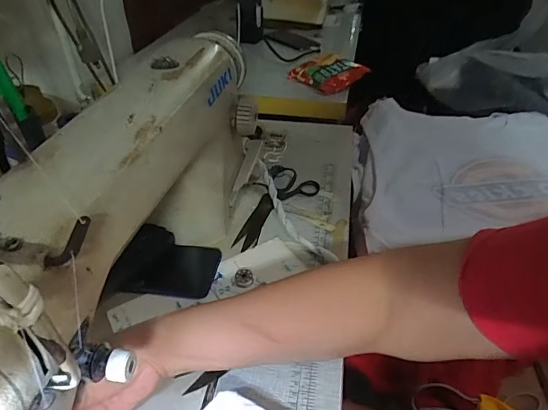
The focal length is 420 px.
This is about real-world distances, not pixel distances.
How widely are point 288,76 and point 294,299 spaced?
69.3 cm

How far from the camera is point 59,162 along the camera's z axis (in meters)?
0.278

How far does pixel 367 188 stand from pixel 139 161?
475 mm

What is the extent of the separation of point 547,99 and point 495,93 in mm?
138

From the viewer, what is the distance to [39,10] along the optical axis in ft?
2.262

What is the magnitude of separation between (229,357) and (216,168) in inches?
8.75

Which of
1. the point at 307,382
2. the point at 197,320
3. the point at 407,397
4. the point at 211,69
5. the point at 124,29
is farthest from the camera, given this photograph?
the point at 124,29

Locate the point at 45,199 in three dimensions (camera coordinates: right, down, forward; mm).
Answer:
(-133, -3, 247)

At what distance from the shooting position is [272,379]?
39.0 centimetres

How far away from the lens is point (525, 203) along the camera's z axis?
67.4cm

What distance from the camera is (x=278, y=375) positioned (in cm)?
39.3

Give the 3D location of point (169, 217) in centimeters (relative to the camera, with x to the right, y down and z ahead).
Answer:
(-12.2, 1.4, 49.4)

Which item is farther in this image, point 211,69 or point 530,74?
point 530,74

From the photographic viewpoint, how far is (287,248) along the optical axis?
526 millimetres

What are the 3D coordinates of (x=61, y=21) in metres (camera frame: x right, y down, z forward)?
(-0.329, -0.285, 0.657)

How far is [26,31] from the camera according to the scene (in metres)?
0.699

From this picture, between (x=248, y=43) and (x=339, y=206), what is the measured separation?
0.738 meters

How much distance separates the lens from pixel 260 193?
62.7cm

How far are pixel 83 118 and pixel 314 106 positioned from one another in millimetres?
655

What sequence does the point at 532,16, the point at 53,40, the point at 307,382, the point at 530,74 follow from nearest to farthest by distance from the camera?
the point at 307,382
the point at 53,40
the point at 530,74
the point at 532,16

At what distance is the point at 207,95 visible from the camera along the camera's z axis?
444 mm

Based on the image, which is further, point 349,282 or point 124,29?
point 124,29

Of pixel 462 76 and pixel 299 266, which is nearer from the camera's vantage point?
pixel 299 266
